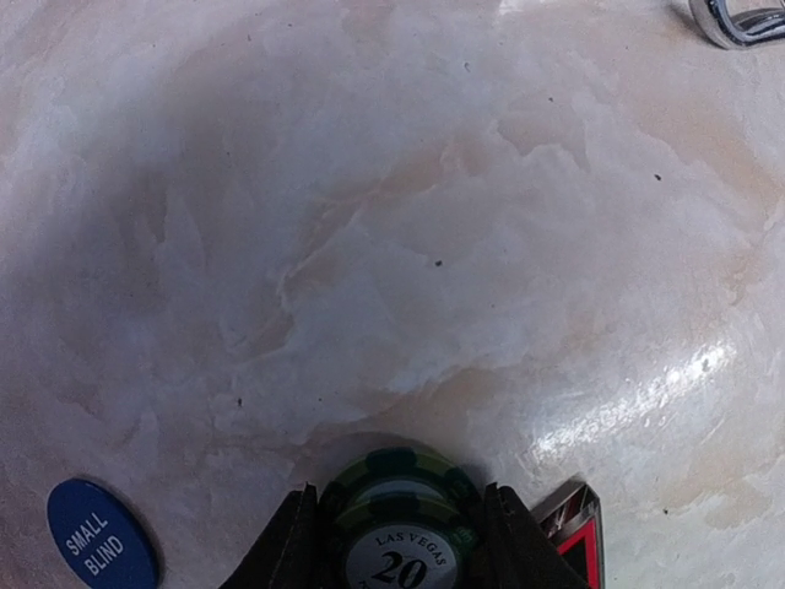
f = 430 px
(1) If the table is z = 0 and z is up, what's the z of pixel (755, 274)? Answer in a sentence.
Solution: Its height is 0 mm.
